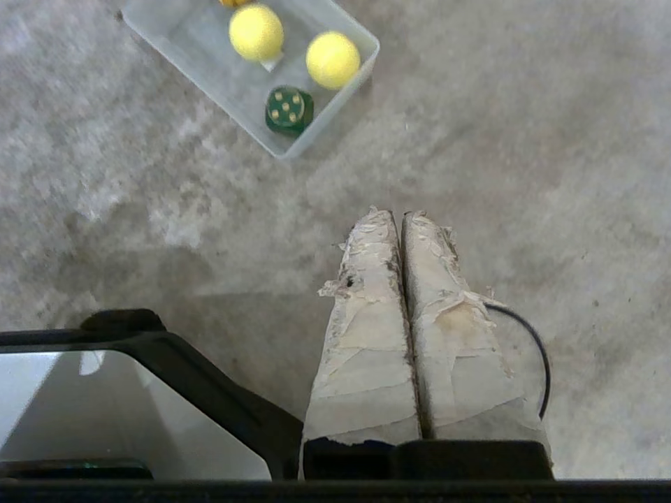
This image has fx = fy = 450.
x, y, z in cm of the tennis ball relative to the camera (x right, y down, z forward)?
(-2.7, -24.0, 53.5)
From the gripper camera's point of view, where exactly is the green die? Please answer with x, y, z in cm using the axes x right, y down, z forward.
(-8.4, -17.6, 54.7)
